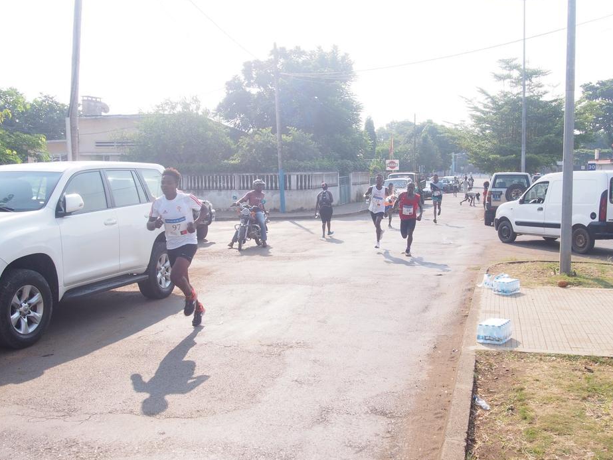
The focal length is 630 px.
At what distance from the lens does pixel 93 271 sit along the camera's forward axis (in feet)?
25.7

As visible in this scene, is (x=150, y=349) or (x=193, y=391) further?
(x=150, y=349)

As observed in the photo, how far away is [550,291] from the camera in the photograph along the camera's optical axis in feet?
29.9

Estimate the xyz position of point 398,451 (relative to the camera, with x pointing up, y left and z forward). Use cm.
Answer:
(-148, -61, 422)

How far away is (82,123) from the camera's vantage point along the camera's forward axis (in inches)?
1535

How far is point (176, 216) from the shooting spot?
7.53 meters

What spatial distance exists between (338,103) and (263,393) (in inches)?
1467

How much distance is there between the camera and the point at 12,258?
6474 millimetres

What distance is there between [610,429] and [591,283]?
5.97m

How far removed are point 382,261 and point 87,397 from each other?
846 cm

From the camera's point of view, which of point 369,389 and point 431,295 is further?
point 431,295

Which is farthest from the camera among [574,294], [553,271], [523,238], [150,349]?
[523,238]

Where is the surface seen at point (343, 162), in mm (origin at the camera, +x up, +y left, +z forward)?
(4079, -2230, 38445)

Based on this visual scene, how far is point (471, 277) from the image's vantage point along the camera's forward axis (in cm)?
1115

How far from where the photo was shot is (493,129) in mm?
42558

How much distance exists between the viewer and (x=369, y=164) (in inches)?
1922

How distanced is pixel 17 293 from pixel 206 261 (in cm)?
687

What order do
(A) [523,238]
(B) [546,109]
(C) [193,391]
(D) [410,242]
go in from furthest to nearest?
(B) [546,109] > (A) [523,238] > (D) [410,242] > (C) [193,391]

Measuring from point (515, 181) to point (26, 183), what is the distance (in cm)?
1947

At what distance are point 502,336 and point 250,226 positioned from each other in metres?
9.99

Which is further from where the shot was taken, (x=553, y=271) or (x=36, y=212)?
(x=553, y=271)

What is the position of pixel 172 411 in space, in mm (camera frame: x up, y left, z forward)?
(-1394, 1029, 4913)

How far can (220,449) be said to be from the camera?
4207mm
